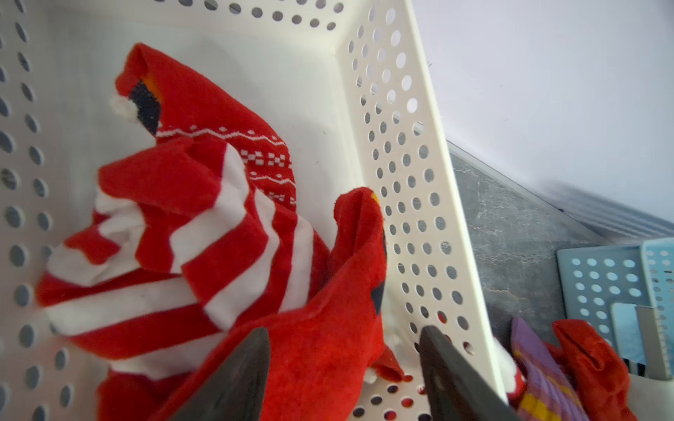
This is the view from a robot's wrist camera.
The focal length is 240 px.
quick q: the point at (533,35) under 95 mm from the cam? no
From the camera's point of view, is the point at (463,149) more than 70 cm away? no
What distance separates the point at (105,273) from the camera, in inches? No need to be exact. 4 in, roughly.
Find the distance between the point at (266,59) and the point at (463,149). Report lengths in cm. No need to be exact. Estimated: 25 cm.
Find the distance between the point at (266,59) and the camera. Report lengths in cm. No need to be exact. Depth: 18 cm.
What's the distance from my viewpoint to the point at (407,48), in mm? Approximately 151 mm.
